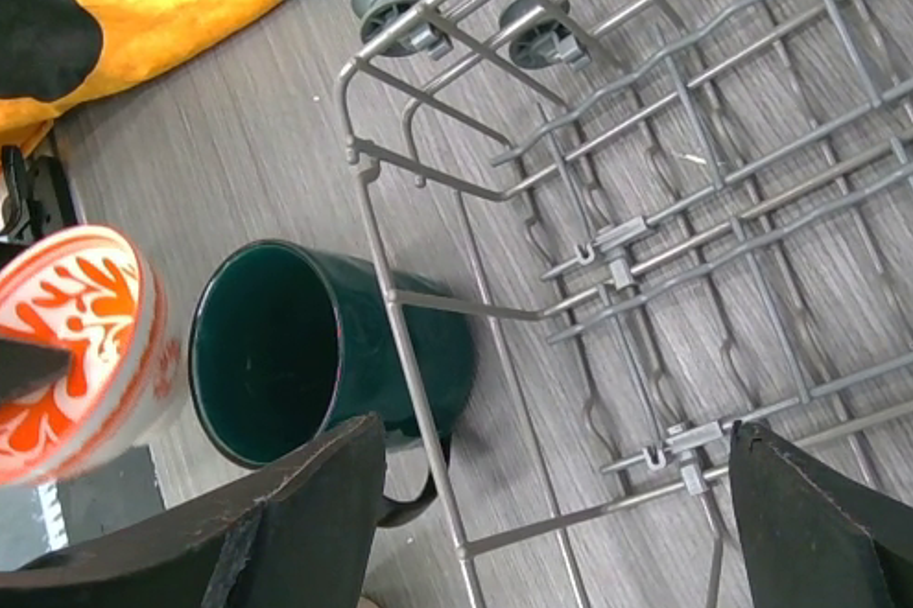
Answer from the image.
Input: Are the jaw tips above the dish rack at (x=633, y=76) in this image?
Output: No.
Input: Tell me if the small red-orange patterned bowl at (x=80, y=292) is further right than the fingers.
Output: No.
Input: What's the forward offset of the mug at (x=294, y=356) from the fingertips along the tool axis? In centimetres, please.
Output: 12.8 centimetres.
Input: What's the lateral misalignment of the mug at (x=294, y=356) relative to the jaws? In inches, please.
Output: Left 4.8 inches.
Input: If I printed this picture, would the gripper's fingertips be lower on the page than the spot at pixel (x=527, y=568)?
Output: No.
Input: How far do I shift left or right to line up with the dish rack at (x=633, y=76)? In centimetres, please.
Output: Right 2.9 centimetres.
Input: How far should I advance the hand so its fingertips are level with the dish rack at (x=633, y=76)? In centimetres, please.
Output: 18.7 centimetres.
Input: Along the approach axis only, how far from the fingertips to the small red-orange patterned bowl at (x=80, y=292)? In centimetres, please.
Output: 14.6 centimetres.
